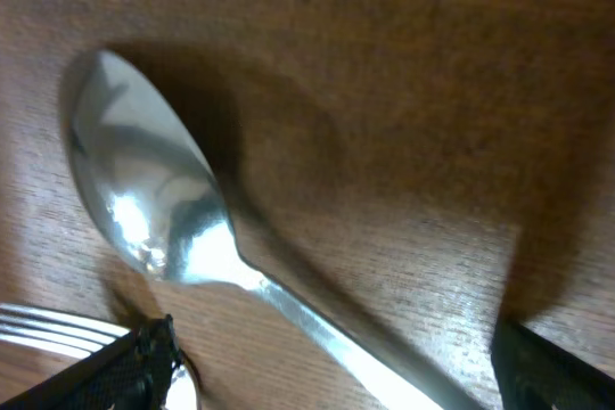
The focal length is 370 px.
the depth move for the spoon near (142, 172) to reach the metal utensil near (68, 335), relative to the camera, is farther
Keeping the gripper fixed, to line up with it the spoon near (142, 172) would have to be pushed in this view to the right.
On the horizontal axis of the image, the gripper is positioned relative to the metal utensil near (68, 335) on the right.
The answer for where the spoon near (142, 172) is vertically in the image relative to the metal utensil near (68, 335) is up.
